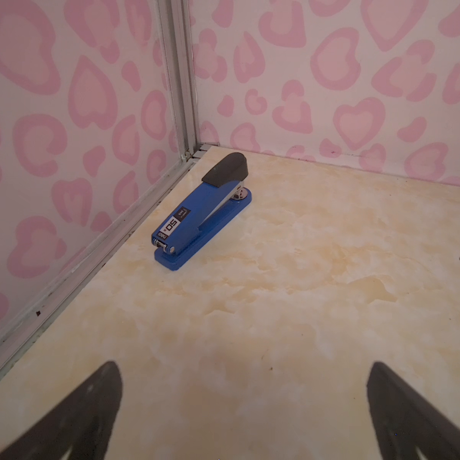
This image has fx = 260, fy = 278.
the blue stapler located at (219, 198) horizontal offset from tool tip: 22 millimeters left
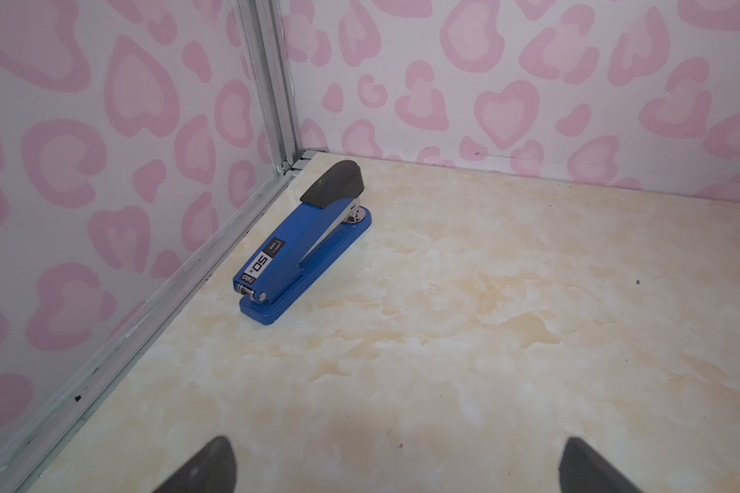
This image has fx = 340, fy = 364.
the blue stapler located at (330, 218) horizontal offset from tool tip: 50 millimeters left
